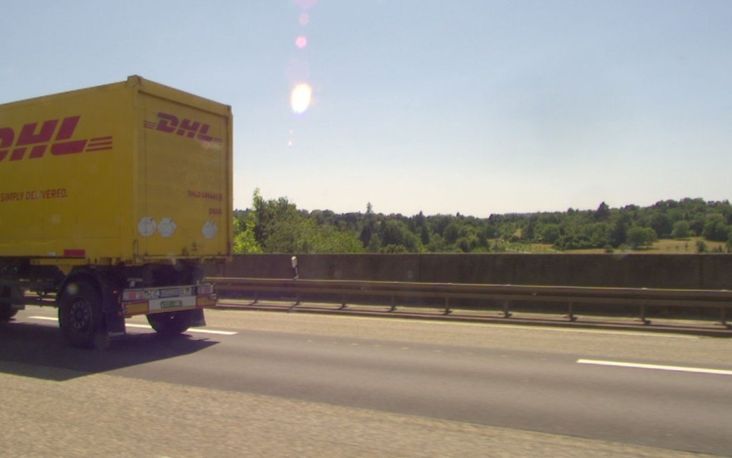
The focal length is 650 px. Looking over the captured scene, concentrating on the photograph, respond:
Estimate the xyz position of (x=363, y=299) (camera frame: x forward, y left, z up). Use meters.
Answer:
(17.22, 0.09, -1.79)

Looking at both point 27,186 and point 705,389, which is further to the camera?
point 27,186

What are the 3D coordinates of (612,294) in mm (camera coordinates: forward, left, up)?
(13817, -4869, -1278)

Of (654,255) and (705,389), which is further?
(654,255)

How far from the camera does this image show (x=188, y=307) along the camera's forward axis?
10566 mm

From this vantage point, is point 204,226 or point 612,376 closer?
point 612,376

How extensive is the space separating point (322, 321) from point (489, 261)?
4.40 meters

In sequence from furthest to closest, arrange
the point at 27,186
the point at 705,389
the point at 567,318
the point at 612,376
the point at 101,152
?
the point at 567,318, the point at 27,186, the point at 101,152, the point at 612,376, the point at 705,389

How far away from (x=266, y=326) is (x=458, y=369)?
5.51 metres

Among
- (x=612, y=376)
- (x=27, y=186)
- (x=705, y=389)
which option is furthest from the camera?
(x=27, y=186)

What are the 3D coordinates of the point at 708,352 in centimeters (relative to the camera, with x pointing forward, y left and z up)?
(1078, -520, -184)

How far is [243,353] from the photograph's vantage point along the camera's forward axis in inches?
376

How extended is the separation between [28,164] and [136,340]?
3.40m

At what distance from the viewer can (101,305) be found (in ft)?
31.1

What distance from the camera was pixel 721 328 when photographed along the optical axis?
13101mm

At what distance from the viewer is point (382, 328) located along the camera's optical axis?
1326 cm

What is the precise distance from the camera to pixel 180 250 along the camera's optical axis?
9986mm

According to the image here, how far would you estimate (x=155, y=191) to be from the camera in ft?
31.1

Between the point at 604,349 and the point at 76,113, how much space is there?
921 cm

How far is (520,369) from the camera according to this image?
893 centimetres

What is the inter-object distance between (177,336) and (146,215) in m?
3.00

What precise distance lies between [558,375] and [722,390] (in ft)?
5.50

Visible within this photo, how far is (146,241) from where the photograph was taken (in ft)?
30.3
